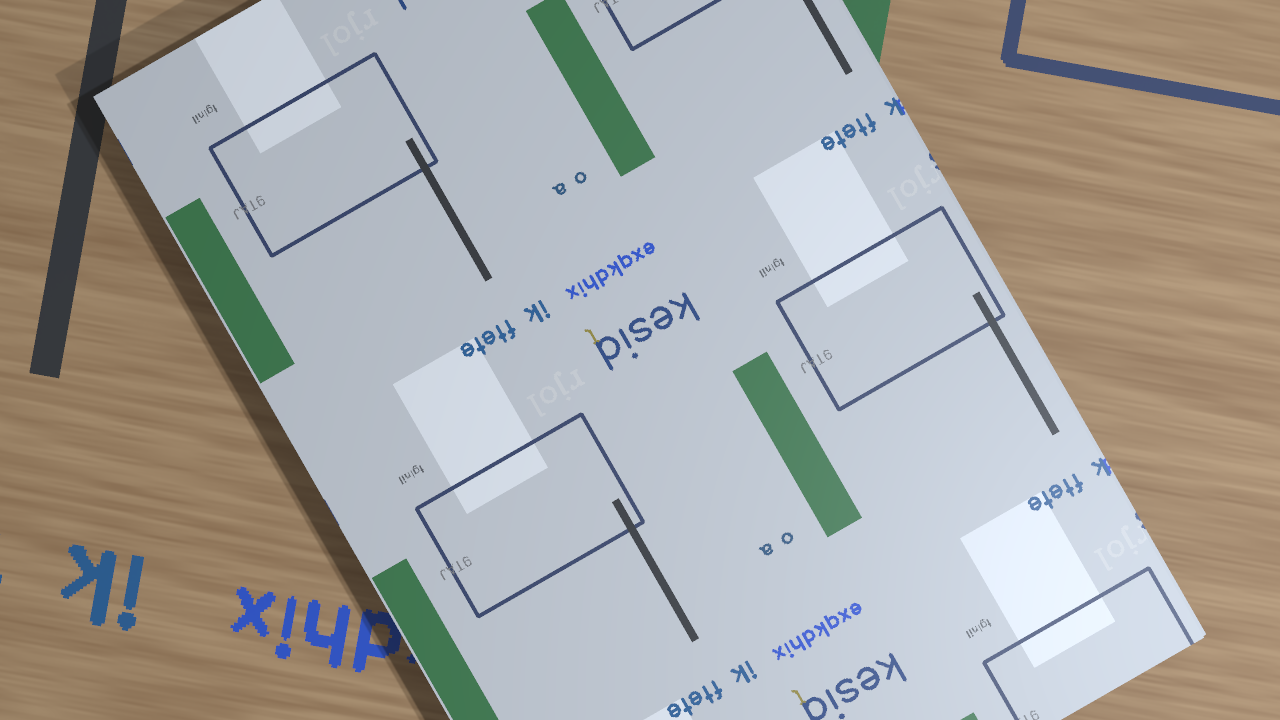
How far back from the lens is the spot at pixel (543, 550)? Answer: 11.8 inches
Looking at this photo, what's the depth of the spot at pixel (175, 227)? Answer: 11.8 inches
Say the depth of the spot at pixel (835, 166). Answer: 11.8 inches
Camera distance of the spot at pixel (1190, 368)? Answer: 12.8 inches
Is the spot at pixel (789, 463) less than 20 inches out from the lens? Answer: yes
